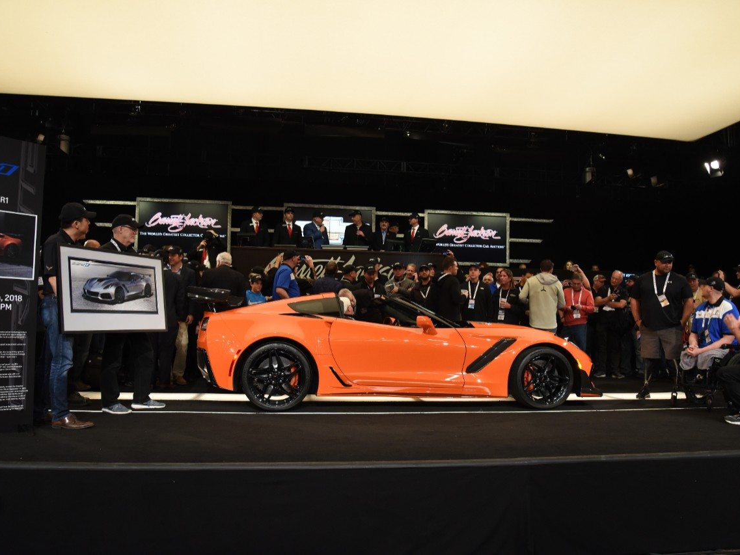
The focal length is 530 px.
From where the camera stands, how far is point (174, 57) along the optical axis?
828cm

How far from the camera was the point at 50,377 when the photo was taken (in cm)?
398

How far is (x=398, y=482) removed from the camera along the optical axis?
227 cm

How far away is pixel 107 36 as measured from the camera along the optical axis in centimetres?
760

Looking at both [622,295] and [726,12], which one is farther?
[622,295]

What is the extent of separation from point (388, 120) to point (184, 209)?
5.69 m

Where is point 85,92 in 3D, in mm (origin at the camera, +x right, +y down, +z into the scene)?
(-5212, -3399, 9618)

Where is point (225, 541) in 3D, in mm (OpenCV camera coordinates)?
(-600, 1094, 2181)

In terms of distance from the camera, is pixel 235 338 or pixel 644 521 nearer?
pixel 644 521

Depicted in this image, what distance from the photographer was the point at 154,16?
7.06m

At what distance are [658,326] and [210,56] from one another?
7.37 m

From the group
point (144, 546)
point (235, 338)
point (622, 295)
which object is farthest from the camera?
point (622, 295)

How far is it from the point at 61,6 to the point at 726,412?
900 centimetres

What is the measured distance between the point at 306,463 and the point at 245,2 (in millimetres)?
6342

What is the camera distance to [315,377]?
4.85m

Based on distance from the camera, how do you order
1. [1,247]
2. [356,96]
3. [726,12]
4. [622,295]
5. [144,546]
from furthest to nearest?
[356,96] → [622,295] → [726,12] → [1,247] → [144,546]

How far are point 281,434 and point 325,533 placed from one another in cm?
168

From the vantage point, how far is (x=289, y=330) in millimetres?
4802

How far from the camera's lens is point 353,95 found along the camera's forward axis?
32.2ft

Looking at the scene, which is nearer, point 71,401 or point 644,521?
point 644,521

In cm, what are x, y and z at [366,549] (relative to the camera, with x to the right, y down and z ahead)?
(-2, 116, 225)

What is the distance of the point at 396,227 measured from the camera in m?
11.1

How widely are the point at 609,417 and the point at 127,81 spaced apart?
906 cm
